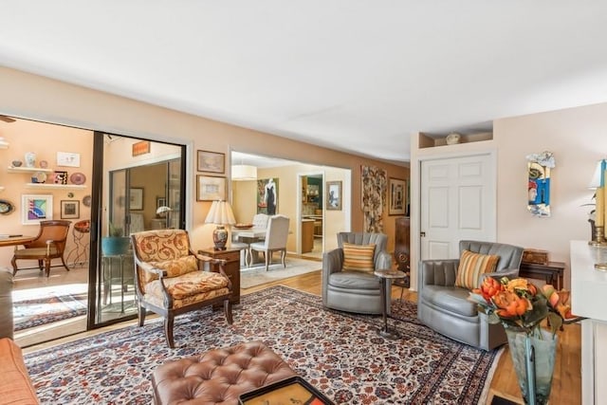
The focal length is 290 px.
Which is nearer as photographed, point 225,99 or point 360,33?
point 360,33

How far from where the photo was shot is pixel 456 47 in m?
2.06

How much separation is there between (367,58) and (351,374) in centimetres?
234

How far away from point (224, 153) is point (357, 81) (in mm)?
2118

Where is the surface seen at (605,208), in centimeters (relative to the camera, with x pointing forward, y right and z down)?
(146, 151, 3)

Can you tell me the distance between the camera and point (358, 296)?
3209 millimetres

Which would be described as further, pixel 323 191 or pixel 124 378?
pixel 323 191

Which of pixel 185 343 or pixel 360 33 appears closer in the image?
pixel 360 33

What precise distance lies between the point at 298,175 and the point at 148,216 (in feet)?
14.4

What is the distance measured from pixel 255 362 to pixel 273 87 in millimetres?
2309

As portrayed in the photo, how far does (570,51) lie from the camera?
82.8 inches

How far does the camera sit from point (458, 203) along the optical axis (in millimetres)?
4027

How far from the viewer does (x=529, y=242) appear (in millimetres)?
3469

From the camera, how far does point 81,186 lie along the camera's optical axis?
540 cm

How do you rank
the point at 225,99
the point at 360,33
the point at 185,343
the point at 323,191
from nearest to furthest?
the point at 360,33, the point at 185,343, the point at 225,99, the point at 323,191

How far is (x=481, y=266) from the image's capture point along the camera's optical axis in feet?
9.31

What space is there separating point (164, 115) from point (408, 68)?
105 inches

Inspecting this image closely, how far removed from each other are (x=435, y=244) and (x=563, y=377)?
2.19m

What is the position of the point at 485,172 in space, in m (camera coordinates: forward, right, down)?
(3.82, 2.36, -0.40)

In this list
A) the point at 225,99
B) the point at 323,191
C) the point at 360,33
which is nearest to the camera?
the point at 360,33

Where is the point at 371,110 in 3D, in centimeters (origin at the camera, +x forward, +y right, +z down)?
(345, 80, -108)

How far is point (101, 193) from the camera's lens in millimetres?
3043

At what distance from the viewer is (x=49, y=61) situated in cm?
231
